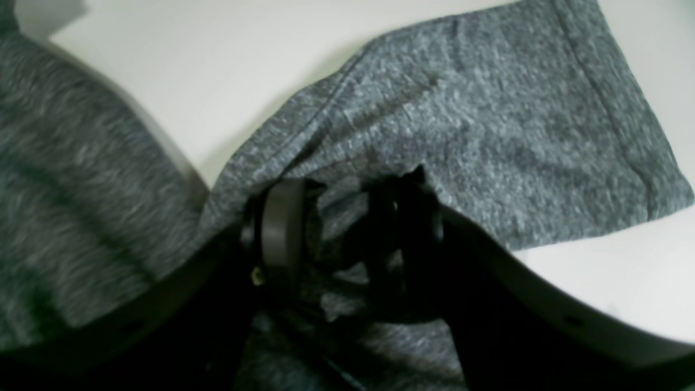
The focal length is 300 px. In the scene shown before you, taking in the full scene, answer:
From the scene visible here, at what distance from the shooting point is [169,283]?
0.064 m

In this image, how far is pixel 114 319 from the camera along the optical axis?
5.4 cm

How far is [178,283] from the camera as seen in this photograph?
0.208 ft

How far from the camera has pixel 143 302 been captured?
0.192 feet
